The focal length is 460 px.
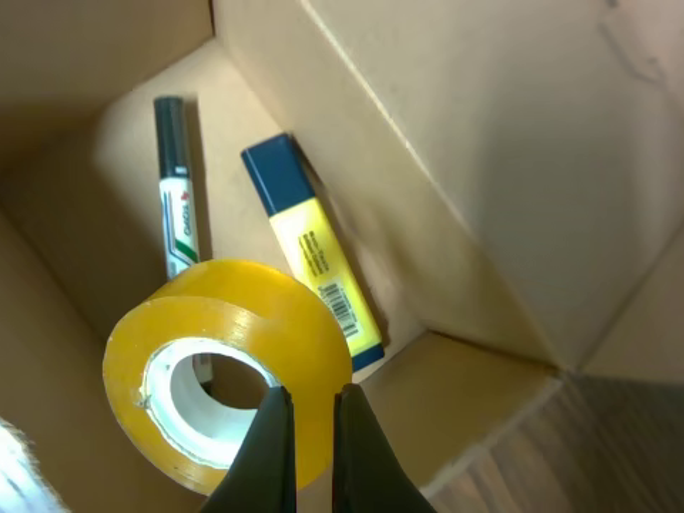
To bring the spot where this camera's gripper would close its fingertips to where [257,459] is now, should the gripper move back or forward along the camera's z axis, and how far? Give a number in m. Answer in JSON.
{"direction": "back", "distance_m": 0.029}

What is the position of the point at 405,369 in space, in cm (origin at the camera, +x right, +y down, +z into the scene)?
(2.8, 5.1, 21.3)

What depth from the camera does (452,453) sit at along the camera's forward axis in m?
0.14

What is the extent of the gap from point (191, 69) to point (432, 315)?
0.541 ft

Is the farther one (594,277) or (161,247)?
(161,247)

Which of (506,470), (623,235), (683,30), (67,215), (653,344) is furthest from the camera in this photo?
(506,470)

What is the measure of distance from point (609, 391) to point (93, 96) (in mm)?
299

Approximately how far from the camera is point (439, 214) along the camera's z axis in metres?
0.15

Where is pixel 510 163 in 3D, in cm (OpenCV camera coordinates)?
(5.4, -3.0, 15.2)

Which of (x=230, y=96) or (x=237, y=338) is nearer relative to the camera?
(x=237, y=338)

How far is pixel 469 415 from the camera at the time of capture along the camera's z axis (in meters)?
0.15

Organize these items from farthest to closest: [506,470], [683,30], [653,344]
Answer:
1. [506,470]
2. [683,30]
3. [653,344]

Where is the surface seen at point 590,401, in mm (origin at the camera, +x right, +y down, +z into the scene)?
(134, 78, 258)

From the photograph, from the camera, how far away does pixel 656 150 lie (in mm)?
183

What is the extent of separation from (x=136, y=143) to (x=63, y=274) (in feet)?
0.23

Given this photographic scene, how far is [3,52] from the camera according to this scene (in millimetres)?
138

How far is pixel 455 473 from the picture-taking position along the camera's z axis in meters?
0.14

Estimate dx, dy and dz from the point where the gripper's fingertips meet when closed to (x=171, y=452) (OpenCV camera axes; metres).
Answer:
(-0.033, 0.012, 0.011)

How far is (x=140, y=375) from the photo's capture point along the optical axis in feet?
0.33

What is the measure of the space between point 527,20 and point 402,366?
148 millimetres

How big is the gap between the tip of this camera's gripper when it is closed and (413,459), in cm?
7.0

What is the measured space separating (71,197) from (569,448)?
28.4 cm

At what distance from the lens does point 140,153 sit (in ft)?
0.70

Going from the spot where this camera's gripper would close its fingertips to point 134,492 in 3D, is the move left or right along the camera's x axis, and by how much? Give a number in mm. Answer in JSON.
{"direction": "left", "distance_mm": 63}

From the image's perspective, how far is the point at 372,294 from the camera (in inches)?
9.13
